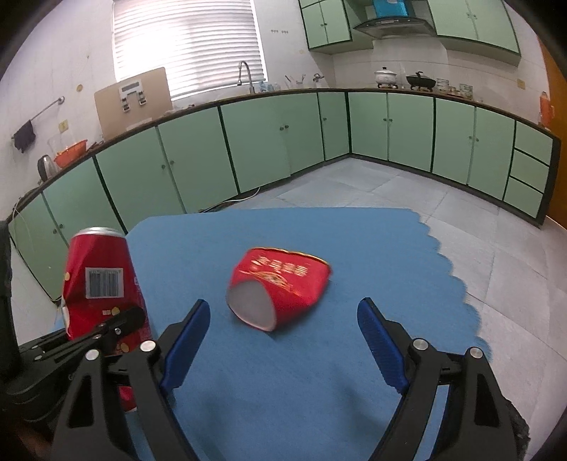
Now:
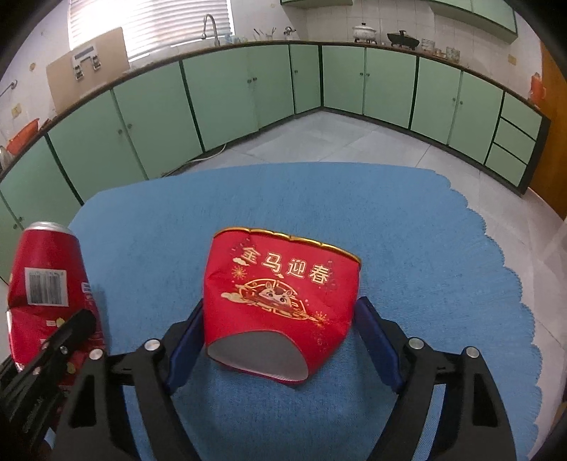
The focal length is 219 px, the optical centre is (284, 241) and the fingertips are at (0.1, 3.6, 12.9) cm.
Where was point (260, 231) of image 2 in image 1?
[271, 248]
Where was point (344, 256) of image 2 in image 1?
[318, 261]
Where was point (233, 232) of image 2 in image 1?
[255, 249]
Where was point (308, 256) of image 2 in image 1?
[296, 261]
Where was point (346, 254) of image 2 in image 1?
[319, 260]
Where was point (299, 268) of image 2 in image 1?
[290, 268]
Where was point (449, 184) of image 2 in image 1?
[419, 219]
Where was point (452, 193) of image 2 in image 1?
[420, 226]
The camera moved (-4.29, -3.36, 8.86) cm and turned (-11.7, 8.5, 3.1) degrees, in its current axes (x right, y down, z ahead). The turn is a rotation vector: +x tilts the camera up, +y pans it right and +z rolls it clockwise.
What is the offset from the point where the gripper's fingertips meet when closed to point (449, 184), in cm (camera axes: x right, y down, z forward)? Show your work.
Same point in image 1: (419, 219)
Lens distortion: too large to triangulate
Depth by eye ≈ 18.9 cm
Right of the camera ≈ 18.8 cm
Down from the camera ≈ -6.5 cm
Offset = (right, down, depth) - fingertips = (18.8, -6.5, 18.9) - (0.1, 3.6, 12.9) = (18.7, -10.1, 6.0) cm
Between the fingers? no
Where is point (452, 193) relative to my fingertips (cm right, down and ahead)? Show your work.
Same point in image 1: (420, 226)
Lens distortion: too large to triangulate
Depth by eye ≈ 17.8 cm
Right of the camera ≈ 18.1 cm
Down from the camera ≈ -5.1 cm
Offset = (right, down, depth) - fingertips = (18.1, -5.1, 17.8) - (0.1, 3.6, 12.9) = (18.0, -8.7, 4.9) cm
Between the fingers? no
